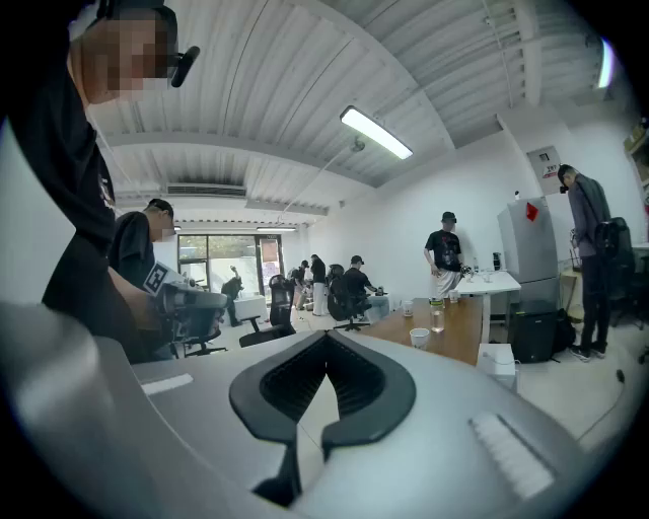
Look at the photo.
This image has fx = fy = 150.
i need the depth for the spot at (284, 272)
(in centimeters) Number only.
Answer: 516.6
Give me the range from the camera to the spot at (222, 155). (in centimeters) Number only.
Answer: 173.7
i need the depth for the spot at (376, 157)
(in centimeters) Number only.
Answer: 234.4
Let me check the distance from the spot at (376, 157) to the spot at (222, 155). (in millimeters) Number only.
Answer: 2463
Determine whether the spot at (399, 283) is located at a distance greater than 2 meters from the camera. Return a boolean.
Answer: true
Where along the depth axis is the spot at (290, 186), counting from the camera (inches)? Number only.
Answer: 117.5
